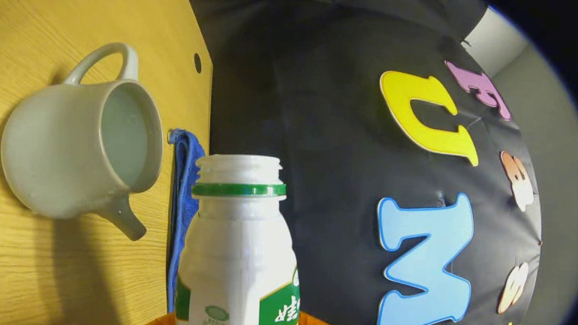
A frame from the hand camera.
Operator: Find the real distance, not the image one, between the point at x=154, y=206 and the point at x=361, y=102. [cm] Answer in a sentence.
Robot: distance from the point at x=154, y=206 to the point at x=361, y=102 is roughly 49.5 cm
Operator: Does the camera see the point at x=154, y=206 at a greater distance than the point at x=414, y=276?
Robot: Nope
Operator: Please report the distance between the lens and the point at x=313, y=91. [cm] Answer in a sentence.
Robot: From the lens, the point at x=313, y=91 is about 54.9 cm away.
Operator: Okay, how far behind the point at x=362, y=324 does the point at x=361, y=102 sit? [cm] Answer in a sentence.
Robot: Relative to the point at x=362, y=324, the point at x=361, y=102 is further back by 17.4 cm.
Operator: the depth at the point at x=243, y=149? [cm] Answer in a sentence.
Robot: By my estimate, the point at x=243, y=149 is 49.2 cm from the camera.
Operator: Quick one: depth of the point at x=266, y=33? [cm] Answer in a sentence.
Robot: The estimated depth of the point at x=266, y=33 from the camera is 51.8 cm.
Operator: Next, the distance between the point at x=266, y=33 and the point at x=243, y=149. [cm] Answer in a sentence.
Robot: The actual distance between the point at x=266, y=33 and the point at x=243, y=149 is close to 34.6 cm.
